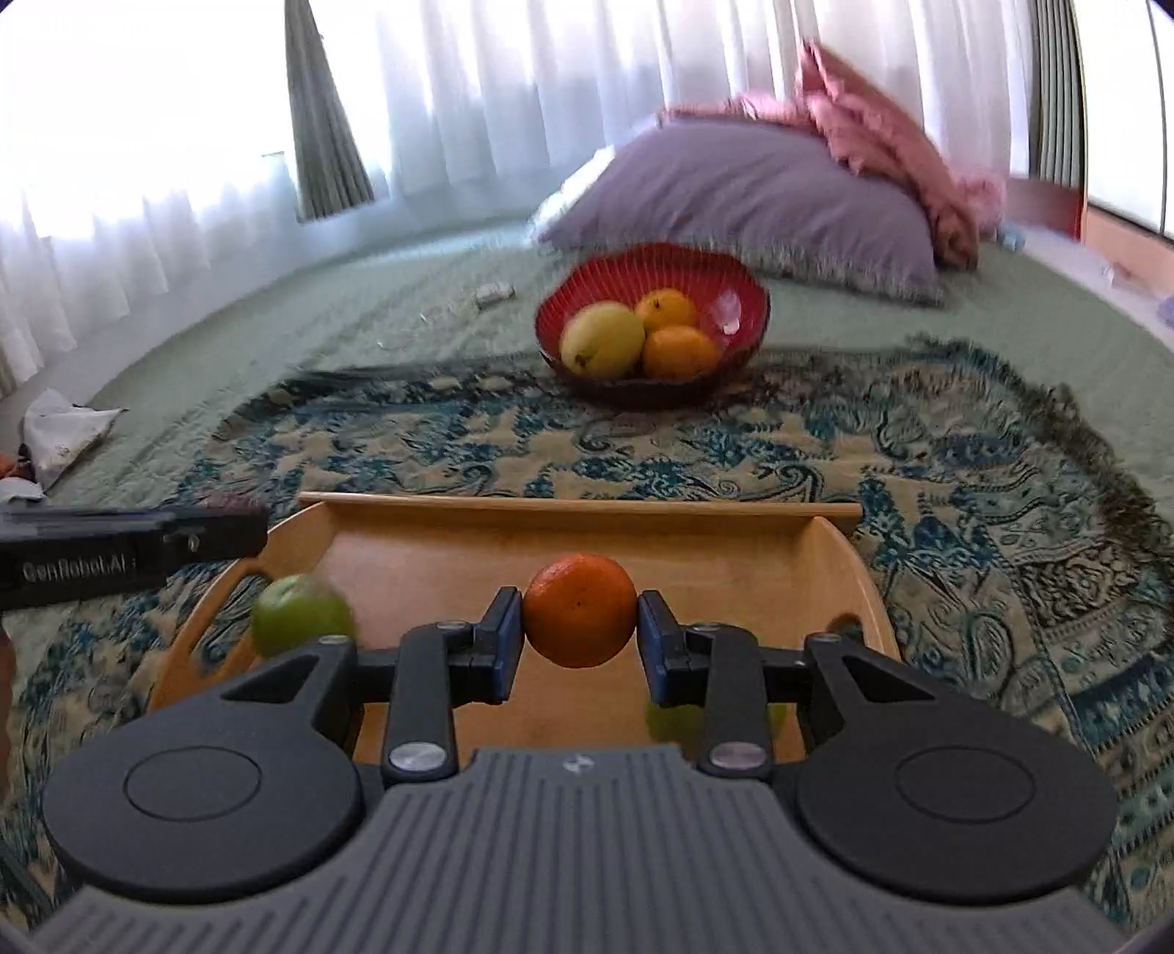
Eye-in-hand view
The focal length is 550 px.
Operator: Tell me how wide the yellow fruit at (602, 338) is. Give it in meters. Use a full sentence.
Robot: The yellow fruit at (602, 338) is roughly 0.072 m across.
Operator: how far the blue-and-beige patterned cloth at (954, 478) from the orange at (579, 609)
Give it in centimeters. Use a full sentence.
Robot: The Euclidean distance from the blue-and-beige patterned cloth at (954, 478) to the orange at (579, 609) measures 32.2 cm.
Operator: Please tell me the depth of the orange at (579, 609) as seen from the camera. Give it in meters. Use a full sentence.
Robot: From the viewpoint of this photo, the orange at (579, 609) is 0.132 m away.
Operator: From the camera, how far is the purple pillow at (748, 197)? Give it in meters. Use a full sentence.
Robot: From the viewpoint of this photo, the purple pillow at (748, 197) is 0.723 m away.
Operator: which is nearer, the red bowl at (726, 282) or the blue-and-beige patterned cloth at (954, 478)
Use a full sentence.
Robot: Of the red bowl at (726, 282) and the blue-and-beige patterned cloth at (954, 478), the one in front from the camera's view is the blue-and-beige patterned cloth.
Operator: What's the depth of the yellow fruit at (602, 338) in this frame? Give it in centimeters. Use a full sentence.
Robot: From the lens, the yellow fruit at (602, 338) is about 45.2 cm away.
